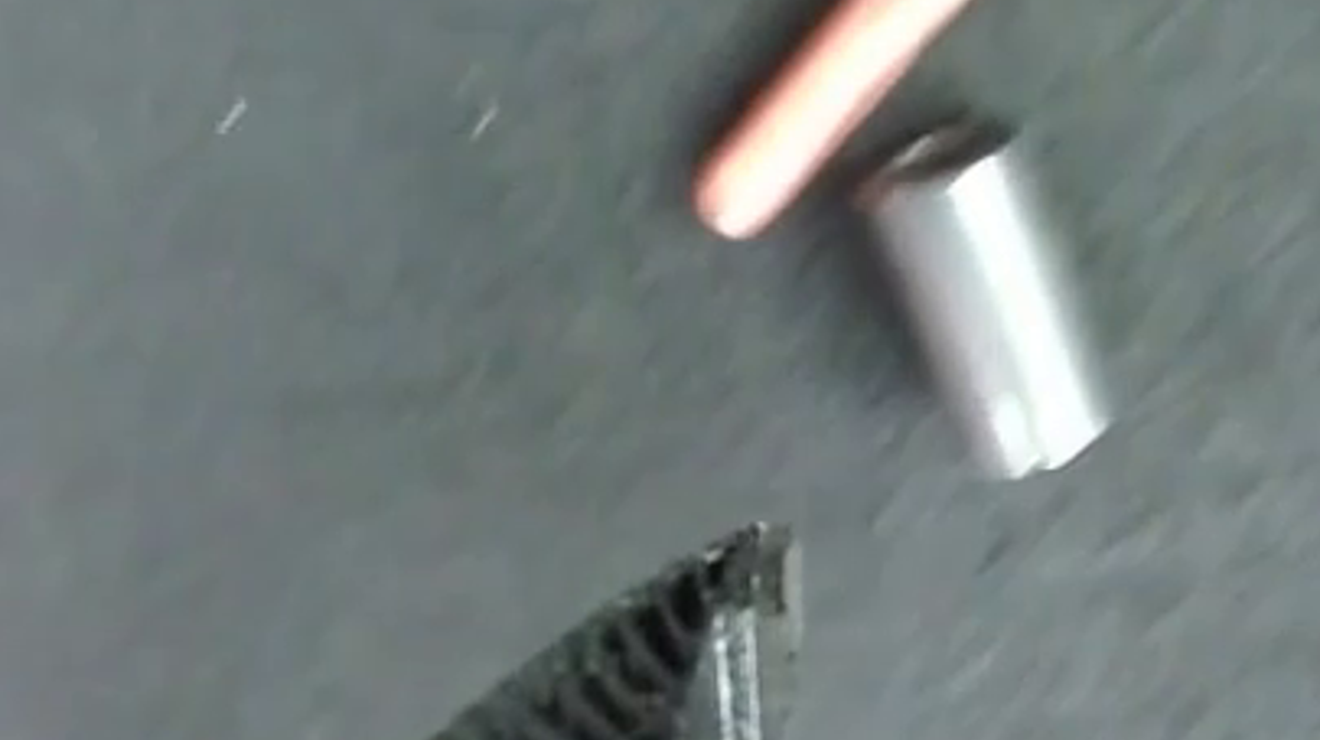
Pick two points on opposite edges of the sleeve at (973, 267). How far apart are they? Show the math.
Real size ≈ 4.2 cm
Opposite edges: (922, 132), (1049, 468)
Size in pixels = sqrt((1049 - 922)^2 + (468 - 132)^2) = 359 px
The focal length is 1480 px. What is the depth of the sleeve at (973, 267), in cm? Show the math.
Depth = focal length * real size / size in pixels = 1480 * 4.2 / 359 = 17.3 cm
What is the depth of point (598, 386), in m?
0.18
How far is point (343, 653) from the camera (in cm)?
19.9
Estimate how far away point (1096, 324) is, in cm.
18.3
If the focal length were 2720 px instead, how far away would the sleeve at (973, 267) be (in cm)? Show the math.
Depth = focal length * real size / size in pixels = 2720 * 4.2 / 359 = 31.8 cm
